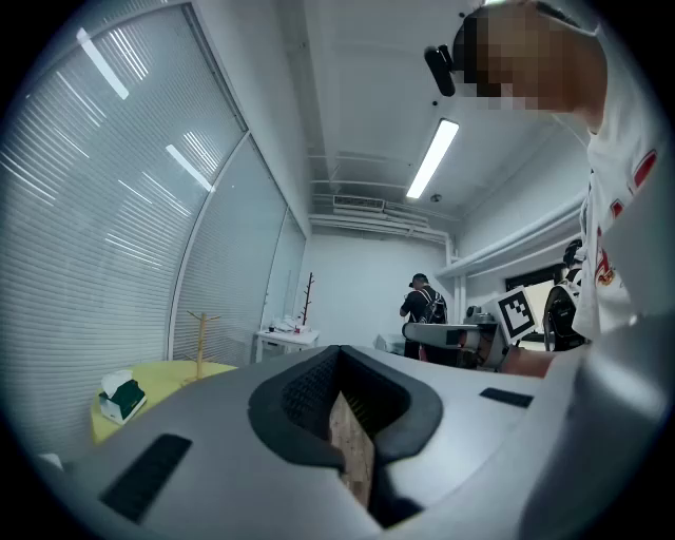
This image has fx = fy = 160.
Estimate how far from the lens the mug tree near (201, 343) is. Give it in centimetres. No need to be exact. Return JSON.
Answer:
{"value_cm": 51}
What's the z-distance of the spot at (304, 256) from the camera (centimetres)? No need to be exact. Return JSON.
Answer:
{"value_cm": 296}
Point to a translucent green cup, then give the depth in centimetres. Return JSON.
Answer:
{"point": null, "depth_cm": null}
